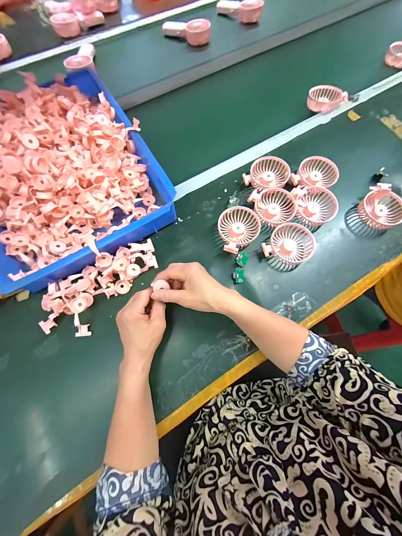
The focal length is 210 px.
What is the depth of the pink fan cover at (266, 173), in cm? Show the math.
Edge pixels: (242, 175), (290, 175)
True size ≈ 11.6 cm
Size in the image = 290 - 242 = 48 px
Depth = focal length × true size / size in the image = 210 × 11.6 / 48 = 50.8 cm
